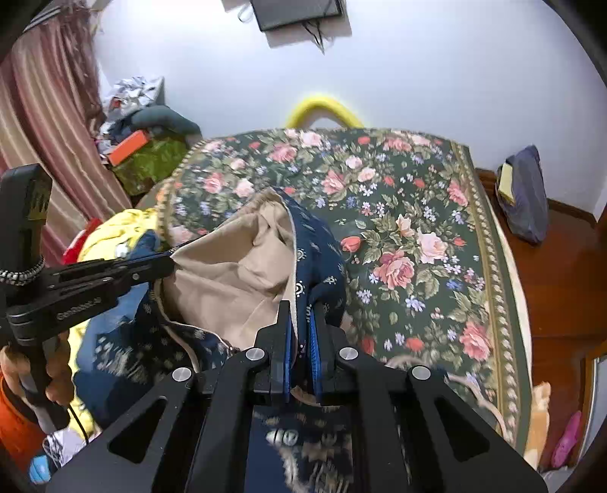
**Question:** whats closer to the camera the white wall @ (417, 76) or the point at (439, 138)
**Answer:** point at (439, 138)

**Question:** Which one is closer up, the point at (183, 94) or the point at (246, 380)?
**Answer:** point at (246, 380)

**Question:** Depth comparison between the point at (135, 230) and the point at (337, 119): which is farther?
**Answer:** point at (337, 119)

**Question:** depth of the point at (195, 124)
(in inches) Digits only.
**Answer:** 51.6

**Question:** Report the depth value at the point at (241, 55). (in inches) Digits only.
**Answer:** 35.2

**Question:** Q: distance between the point at (135, 230) and the white wall @ (417, 76)? (in inches) Digits only.
**Answer:** 48.6

